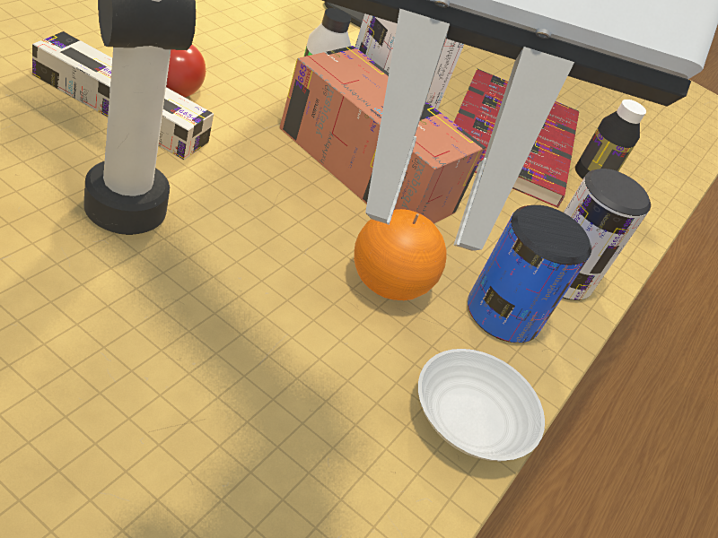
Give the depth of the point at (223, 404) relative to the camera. 22.7 inches
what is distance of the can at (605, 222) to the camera 28.0 inches
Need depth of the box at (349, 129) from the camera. 30.7 inches
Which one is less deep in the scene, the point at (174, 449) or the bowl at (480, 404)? The point at (174, 449)
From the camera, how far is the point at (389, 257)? 25.9 inches
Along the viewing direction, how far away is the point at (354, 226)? 30.3 inches
